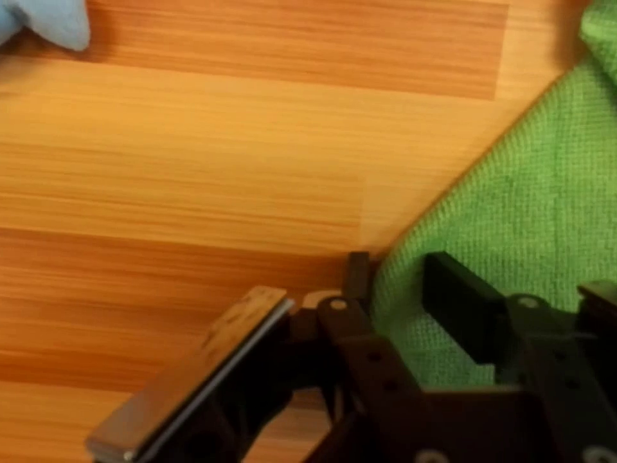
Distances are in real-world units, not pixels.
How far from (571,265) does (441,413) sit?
108mm

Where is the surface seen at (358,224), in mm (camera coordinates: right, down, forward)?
(18, -3, 167)

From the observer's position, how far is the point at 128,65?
0.536 ft

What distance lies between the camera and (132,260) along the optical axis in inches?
6.92

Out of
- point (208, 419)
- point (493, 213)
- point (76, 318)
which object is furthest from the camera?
point (76, 318)

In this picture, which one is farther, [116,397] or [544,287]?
[116,397]

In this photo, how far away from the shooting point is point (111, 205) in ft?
0.566

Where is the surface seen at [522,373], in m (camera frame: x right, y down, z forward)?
(0.043, 0.028, 0.092)

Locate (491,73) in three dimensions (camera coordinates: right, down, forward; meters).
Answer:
(0.061, -0.053, 0.155)

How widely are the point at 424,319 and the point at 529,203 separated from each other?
0.058 metres

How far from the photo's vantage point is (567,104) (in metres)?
0.152

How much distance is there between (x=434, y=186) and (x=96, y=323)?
13.5 centimetres

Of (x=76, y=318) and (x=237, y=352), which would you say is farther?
(x=76, y=318)

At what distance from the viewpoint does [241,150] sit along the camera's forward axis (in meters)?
0.166

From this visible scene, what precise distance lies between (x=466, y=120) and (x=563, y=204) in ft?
0.144

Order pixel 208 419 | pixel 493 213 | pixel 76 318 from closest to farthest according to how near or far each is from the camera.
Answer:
pixel 208 419 < pixel 493 213 < pixel 76 318

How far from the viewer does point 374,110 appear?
0.525 ft

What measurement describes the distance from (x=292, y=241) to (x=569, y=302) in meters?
0.101

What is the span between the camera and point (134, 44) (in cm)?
16.2

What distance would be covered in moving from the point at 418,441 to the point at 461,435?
11mm

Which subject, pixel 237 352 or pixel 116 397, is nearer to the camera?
pixel 237 352

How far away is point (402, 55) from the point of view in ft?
0.513

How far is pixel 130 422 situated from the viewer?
0.084m
